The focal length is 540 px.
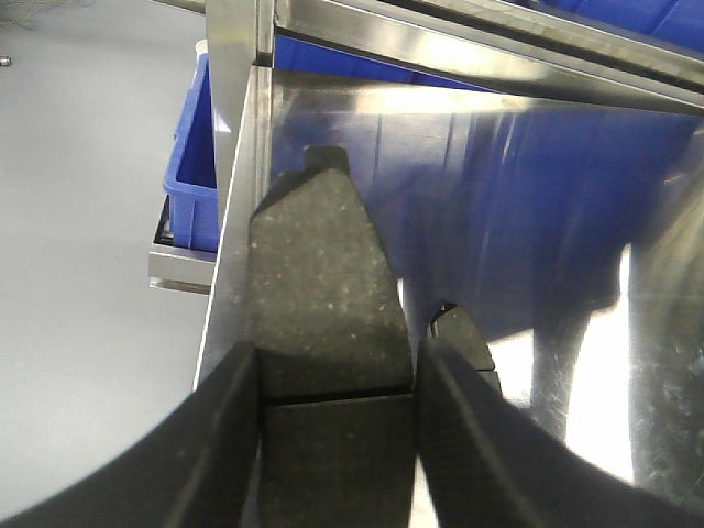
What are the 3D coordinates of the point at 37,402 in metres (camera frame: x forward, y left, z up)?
(1.074, 0.590, -0.318)

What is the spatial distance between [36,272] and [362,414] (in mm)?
1334

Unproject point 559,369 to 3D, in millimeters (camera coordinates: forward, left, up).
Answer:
(369, -148, -87)

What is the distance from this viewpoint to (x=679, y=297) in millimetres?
425

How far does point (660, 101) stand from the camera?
604 mm

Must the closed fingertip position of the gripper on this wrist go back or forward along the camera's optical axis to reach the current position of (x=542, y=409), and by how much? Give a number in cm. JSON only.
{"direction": "forward", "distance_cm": 22.7}

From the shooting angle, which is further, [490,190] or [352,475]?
[490,190]

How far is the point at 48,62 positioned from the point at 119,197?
63.8cm

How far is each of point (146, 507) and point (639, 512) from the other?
55mm

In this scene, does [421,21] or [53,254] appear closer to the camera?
[421,21]

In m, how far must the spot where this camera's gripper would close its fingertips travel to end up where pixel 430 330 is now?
0.262

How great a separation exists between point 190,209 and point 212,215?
0.035m

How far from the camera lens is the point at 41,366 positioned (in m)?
1.117

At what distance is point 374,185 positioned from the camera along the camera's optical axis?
1.514ft

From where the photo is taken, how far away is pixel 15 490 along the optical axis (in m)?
0.974

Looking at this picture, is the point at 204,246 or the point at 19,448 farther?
the point at 19,448

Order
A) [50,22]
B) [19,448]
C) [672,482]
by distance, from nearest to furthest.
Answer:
[672,482] < [19,448] < [50,22]

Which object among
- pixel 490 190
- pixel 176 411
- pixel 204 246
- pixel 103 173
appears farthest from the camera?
pixel 103 173

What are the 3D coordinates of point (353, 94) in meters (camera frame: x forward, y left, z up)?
(0.540, -0.014, 0.145)

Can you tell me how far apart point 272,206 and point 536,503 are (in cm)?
8.2

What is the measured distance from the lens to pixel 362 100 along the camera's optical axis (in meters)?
0.534

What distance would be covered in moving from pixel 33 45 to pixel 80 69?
19.9 centimetres

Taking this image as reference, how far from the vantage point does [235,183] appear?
17.47 inches

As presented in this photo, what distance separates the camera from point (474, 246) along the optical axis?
430 millimetres

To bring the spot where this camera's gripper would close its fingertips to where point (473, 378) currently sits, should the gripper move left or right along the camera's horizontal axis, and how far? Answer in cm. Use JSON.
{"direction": "right", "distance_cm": 2.3}

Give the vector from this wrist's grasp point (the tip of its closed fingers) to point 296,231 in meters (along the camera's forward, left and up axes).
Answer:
(0.002, 0.010, 0.032)

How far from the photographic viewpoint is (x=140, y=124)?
160.0 centimetres
